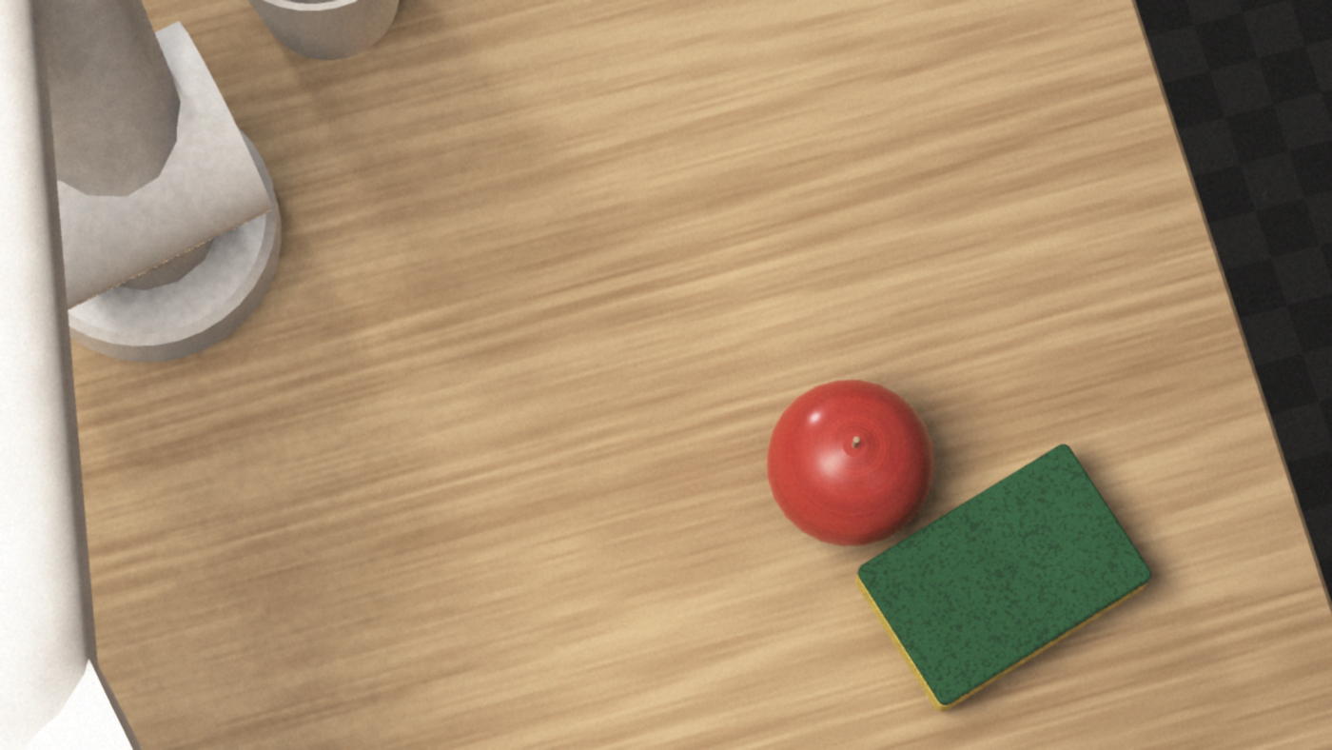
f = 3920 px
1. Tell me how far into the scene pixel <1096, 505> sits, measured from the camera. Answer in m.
1.64
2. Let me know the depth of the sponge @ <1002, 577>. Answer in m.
1.63
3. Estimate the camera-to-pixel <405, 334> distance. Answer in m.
1.68
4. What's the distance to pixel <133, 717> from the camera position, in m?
1.64
